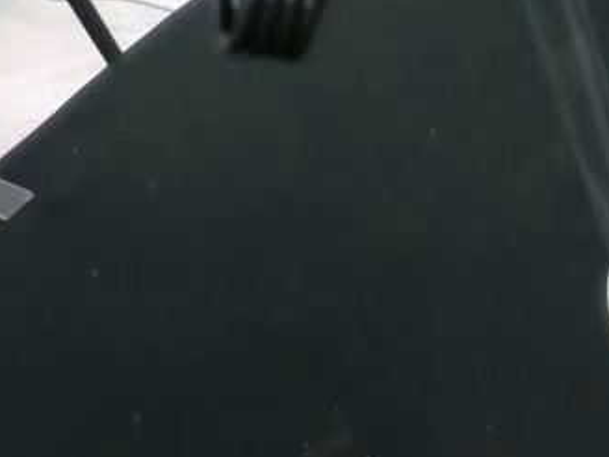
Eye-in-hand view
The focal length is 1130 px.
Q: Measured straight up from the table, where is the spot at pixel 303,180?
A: 0.0 in
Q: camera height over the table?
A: 11.2 in
